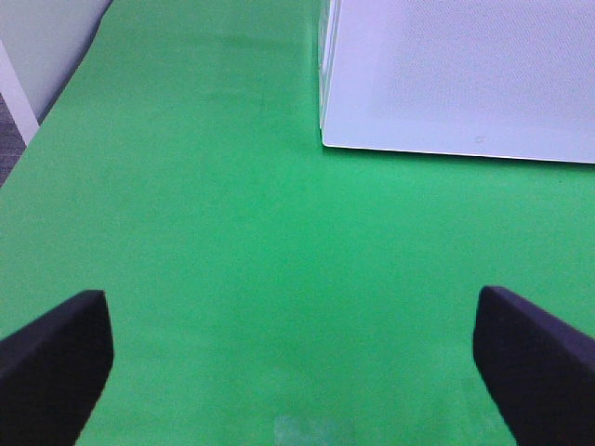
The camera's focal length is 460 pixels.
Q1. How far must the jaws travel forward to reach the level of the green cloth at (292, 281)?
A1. About 0.272 m, forward only.

